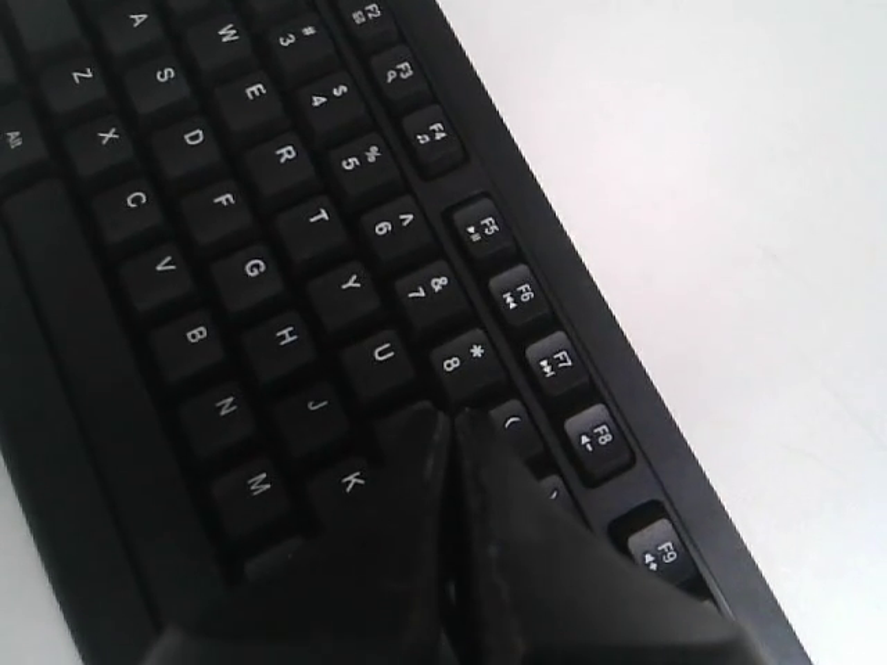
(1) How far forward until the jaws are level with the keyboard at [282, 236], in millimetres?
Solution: About 62 millimetres, forward only.
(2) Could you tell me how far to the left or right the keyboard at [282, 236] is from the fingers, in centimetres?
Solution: 4.0 centimetres to the left to line up with the keyboard at [282, 236].
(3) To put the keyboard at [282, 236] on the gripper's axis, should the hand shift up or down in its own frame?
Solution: In the end effector's frame, the vertical direction toward the keyboard at [282, 236] is up.
